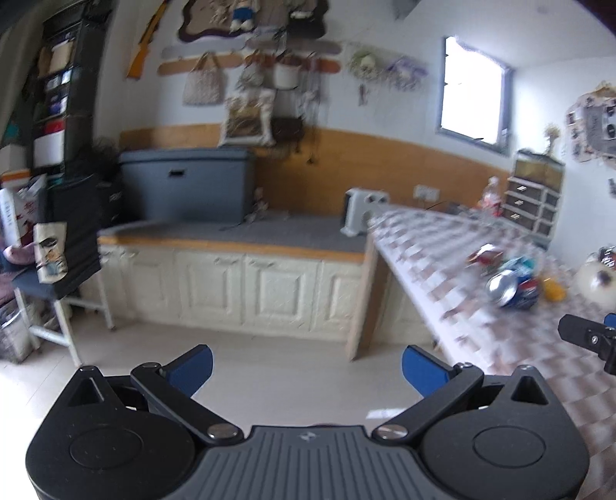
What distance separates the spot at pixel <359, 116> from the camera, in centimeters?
That's 148.9cm.

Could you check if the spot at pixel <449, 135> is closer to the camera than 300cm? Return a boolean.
true

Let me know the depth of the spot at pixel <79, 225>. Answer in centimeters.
90.8cm.

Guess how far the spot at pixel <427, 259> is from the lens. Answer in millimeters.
Roughly 557mm.

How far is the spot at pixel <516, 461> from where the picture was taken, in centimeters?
It's roughly 4.1cm from the lens.

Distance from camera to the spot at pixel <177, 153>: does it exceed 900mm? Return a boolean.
true

